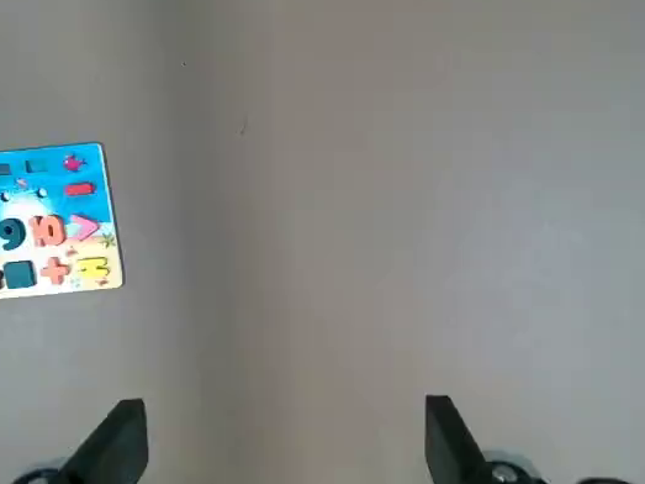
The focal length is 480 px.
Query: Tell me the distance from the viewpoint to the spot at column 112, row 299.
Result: 60.2cm
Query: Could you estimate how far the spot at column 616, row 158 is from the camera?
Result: 57.0cm
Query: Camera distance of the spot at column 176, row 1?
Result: 53.9cm
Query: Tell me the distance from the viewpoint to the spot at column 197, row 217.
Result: 58.4cm
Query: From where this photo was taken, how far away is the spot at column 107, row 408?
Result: 62.8cm
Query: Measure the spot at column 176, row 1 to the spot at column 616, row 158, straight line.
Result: 54.9cm
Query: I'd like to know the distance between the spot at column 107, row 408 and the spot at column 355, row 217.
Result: 41.1cm
